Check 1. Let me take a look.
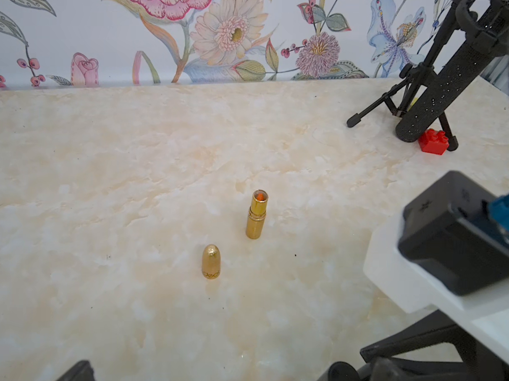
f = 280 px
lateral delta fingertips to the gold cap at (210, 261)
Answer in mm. left by 23
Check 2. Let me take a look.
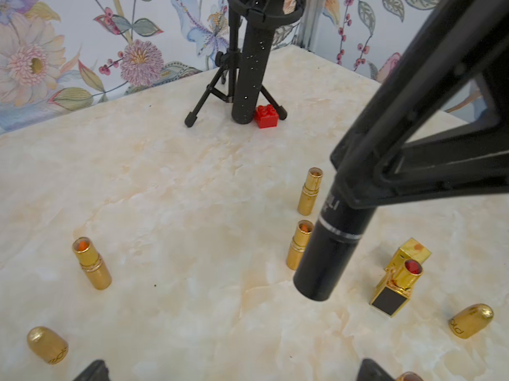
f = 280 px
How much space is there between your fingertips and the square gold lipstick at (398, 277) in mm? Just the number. 210
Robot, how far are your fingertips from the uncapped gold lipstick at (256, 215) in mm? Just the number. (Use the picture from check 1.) 209
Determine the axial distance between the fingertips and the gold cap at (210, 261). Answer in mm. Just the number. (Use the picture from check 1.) 162
